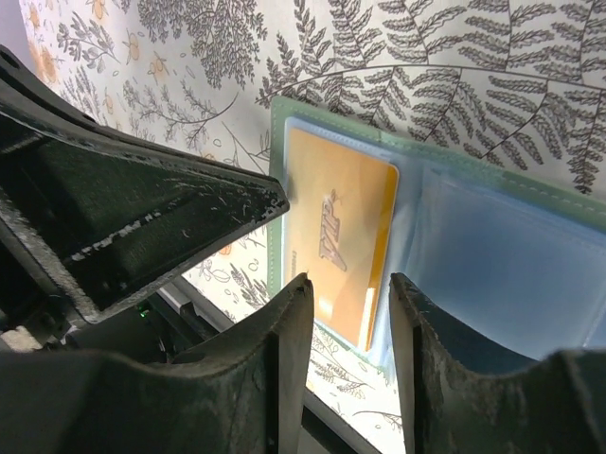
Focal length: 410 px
What's the approach distance from the fingertips to the tan credit card at pixel (342,182)? Answer: 3.6 cm
Check: the card holder at pixel (560,271) lies to the left of the end effector? Answer yes or no. Answer: no
what's the side-to-side gap from the fingers to the tan credit card at pixel (342,182) Answer: left: 0.4 cm
